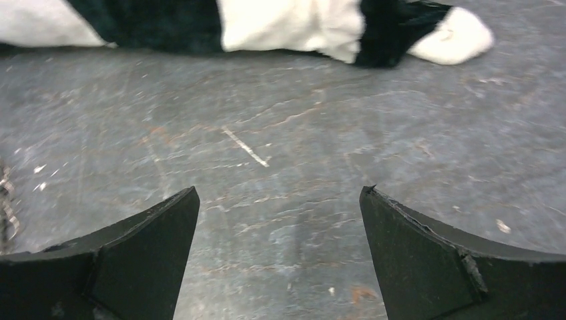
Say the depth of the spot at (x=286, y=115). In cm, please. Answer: Roughly 29.9 cm.
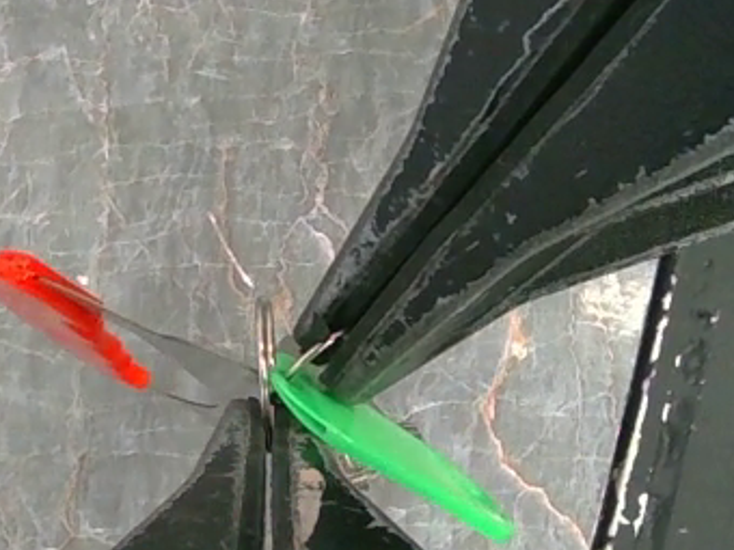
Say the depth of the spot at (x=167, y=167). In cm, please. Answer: Roughly 36.8 cm.
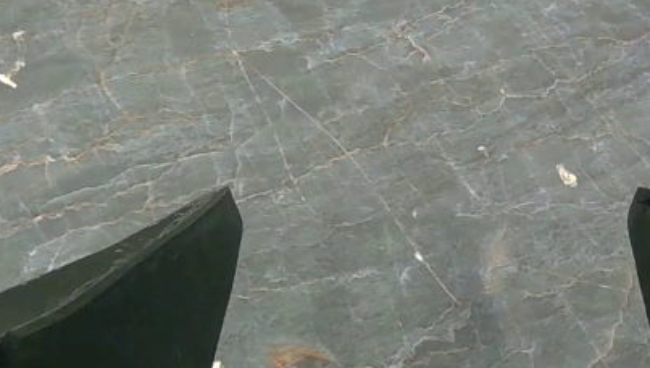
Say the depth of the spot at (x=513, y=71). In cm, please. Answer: Roughly 28.5 cm.
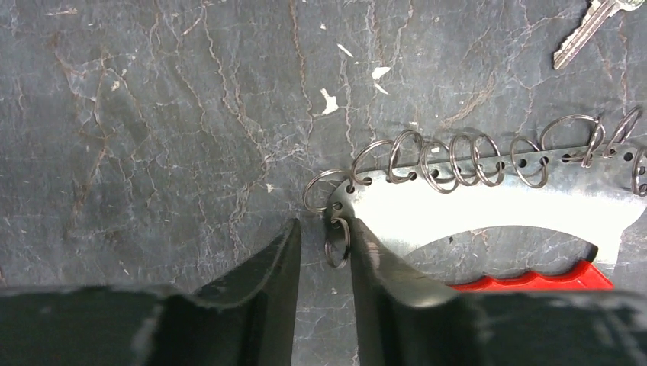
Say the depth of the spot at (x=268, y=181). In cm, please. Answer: Roughly 15.0 cm.
